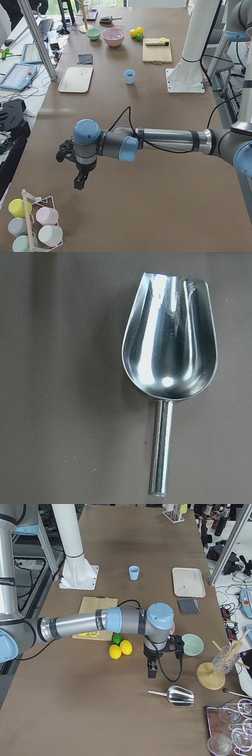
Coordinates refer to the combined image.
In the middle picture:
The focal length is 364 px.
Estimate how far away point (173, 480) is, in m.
0.40
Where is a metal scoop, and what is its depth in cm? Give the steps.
Pixel: (168, 346)
Endpoints: (148, 491), (181, 277)
Size in the image = √((181 − 148)² + (491 − 277)²) = 217 px
True size ≈ 22.8 cm
Distance = focal length × true size / size in the image = 364 × 22.8 / 217 = 38.2 cm
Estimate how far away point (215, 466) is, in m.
0.40
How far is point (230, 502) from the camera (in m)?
0.41
